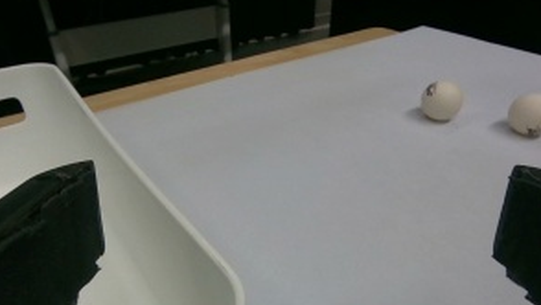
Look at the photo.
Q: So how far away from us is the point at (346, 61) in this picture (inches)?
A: about 22.6 inches
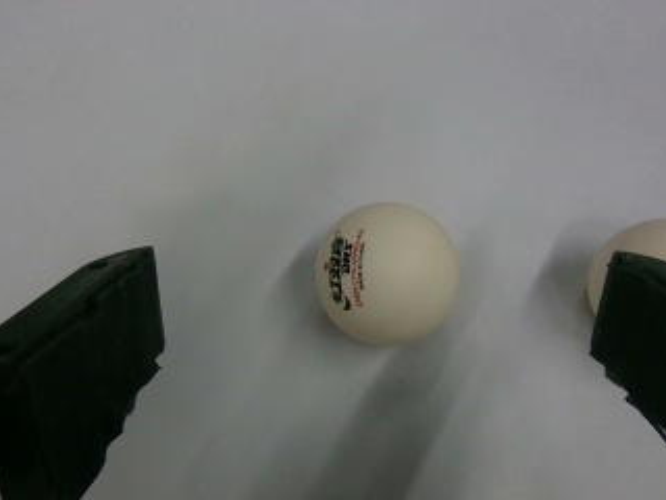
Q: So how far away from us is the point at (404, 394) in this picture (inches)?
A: about 5.3 inches
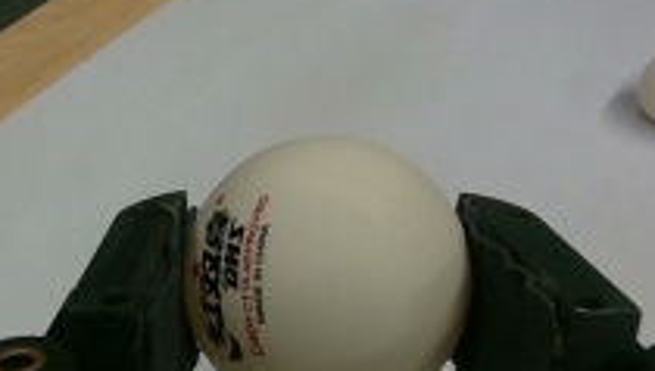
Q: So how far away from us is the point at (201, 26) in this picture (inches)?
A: about 17.3 inches
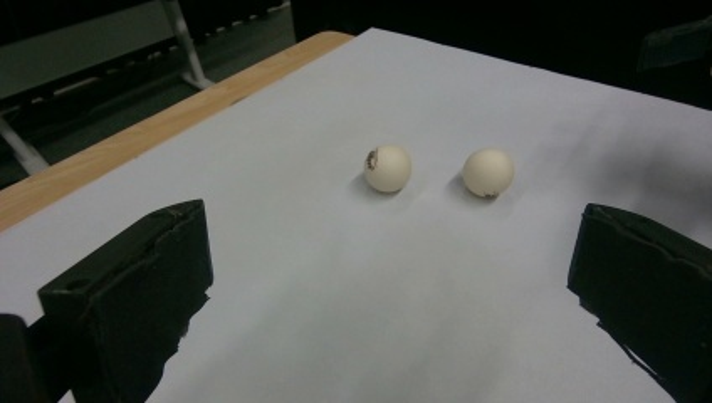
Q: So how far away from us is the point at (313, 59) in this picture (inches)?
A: about 21.8 inches
